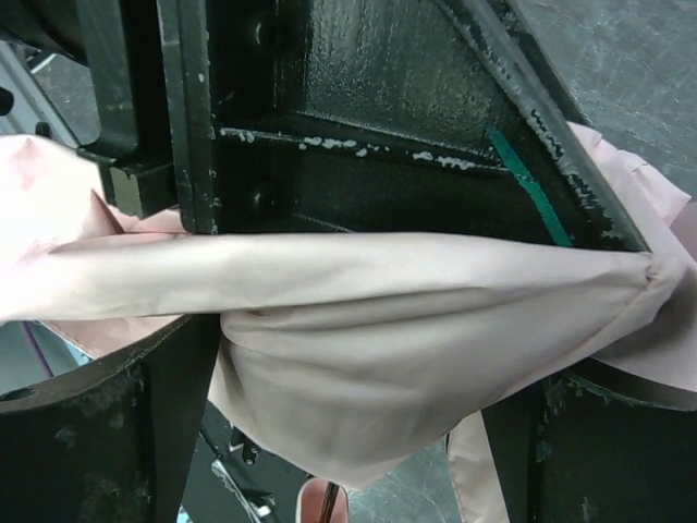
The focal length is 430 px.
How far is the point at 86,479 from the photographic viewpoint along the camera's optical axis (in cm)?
7.3

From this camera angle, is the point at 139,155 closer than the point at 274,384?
Yes

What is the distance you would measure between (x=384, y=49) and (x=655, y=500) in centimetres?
8.1

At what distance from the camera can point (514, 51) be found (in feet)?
0.21

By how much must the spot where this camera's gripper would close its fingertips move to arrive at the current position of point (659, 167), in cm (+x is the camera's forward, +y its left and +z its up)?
(25.9, -30.4, 11.0)

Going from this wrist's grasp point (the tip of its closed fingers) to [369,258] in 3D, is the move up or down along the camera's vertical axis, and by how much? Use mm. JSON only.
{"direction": "up", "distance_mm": 18}

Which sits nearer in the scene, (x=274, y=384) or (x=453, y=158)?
(x=453, y=158)

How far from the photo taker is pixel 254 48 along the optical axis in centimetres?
7.2

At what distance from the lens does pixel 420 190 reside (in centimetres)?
7.8

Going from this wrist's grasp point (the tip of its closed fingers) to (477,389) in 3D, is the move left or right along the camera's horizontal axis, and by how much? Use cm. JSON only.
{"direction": "right", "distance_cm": 2.8}

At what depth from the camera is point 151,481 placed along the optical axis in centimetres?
9.7

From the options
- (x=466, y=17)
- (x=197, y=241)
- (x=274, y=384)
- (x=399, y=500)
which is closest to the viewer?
(x=466, y=17)

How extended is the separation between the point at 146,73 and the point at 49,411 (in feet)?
0.19

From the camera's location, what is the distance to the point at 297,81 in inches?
3.06

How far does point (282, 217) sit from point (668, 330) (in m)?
0.08

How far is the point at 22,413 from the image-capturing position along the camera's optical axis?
6.0cm

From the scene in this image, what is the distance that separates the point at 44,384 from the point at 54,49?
0.271 feet

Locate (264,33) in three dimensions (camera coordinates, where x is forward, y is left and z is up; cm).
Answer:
(7.2, 1.4, 3.9)

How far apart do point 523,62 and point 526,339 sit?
0.04m

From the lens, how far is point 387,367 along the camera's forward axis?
8.4 centimetres

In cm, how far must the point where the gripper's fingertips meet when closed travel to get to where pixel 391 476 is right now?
30.5

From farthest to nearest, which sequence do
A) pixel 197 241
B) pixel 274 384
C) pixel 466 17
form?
pixel 274 384 → pixel 197 241 → pixel 466 17

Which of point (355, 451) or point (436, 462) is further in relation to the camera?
point (436, 462)

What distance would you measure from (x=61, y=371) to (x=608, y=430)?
51.0 centimetres

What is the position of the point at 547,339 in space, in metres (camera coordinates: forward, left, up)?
(0.074, -0.035, -0.013)

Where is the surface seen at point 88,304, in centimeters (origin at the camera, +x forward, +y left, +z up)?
(9.0, 5.5, -0.9)

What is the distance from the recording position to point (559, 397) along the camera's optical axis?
3.33 inches
